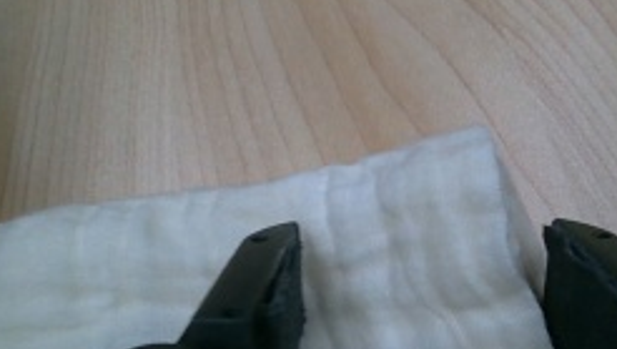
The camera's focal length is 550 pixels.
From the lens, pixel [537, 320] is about 8.5 cm away.
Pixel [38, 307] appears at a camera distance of 12.5 cm.
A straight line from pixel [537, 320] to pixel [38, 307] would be 10.5 cm long.
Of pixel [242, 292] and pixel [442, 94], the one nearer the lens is pixel [242, 292].
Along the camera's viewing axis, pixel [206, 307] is 7.0 cm out.
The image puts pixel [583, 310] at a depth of 7.4 cm.
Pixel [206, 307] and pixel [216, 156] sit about 6.9 cm from each other.
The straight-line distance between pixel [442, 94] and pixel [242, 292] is 8.0 cm.
